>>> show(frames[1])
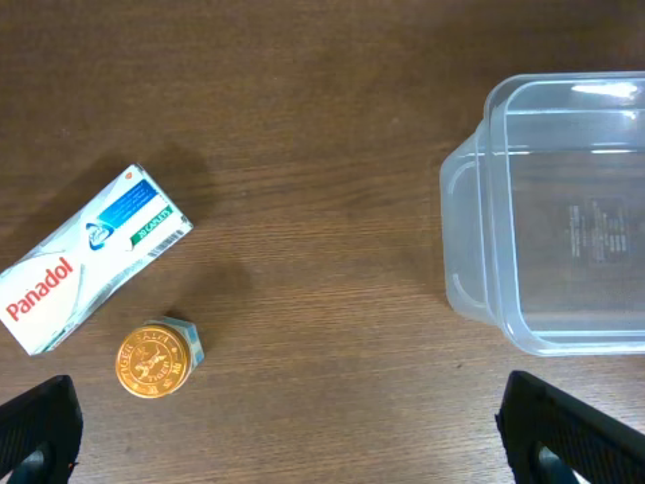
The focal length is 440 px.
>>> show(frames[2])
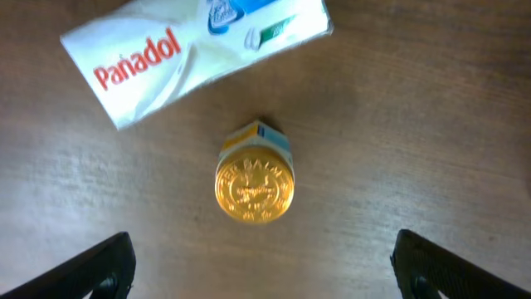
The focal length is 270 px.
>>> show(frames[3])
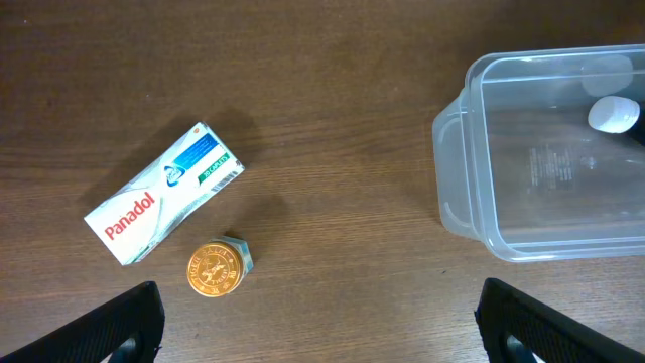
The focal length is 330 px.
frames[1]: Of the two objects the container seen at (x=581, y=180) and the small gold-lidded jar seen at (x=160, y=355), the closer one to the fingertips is the small gold-lidded jar.
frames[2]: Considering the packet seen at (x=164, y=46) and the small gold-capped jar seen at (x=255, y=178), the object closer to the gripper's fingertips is the small gold-capped jar.
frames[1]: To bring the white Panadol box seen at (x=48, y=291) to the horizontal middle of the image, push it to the right.
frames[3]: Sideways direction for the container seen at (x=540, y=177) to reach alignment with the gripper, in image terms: left.
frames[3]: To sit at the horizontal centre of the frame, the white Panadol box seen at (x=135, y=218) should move right.
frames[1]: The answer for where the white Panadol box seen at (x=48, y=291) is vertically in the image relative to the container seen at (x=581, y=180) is down.
